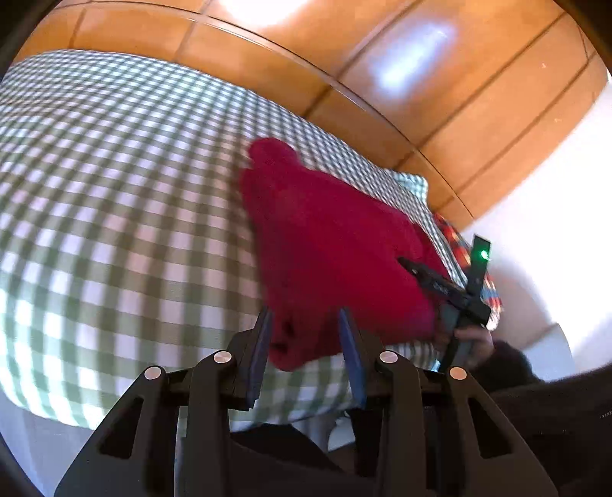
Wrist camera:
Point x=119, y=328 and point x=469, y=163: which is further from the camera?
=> point x=469, y=163
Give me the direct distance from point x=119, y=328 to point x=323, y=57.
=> 656 millimetres
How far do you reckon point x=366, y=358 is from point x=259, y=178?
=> 213 millimetres
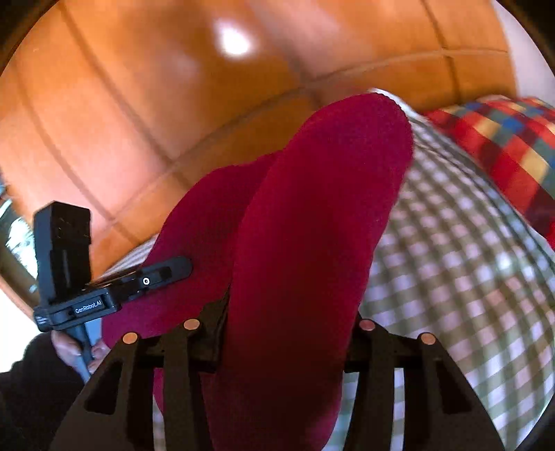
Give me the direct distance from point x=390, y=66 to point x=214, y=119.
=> 382 millimetres
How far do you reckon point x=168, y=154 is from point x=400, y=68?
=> 552 millimetres
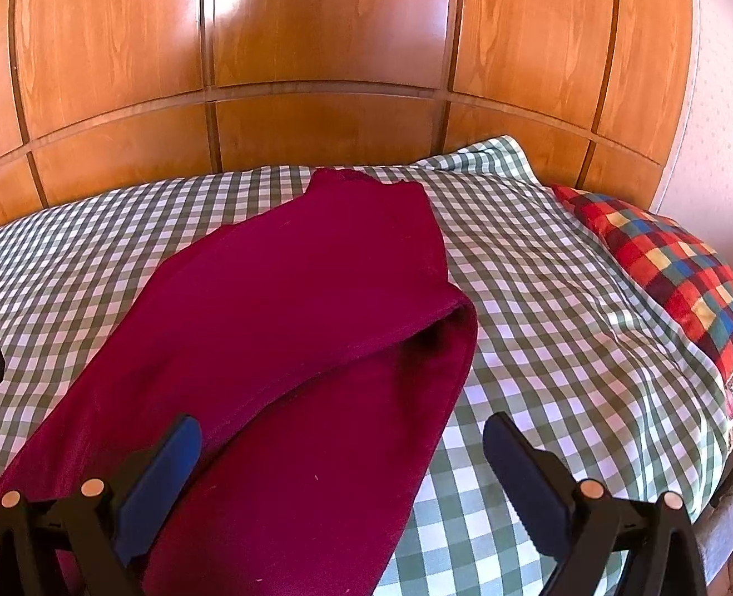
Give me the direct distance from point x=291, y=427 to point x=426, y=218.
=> 294 millimetres
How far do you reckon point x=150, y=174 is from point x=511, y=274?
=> 596 millimetres
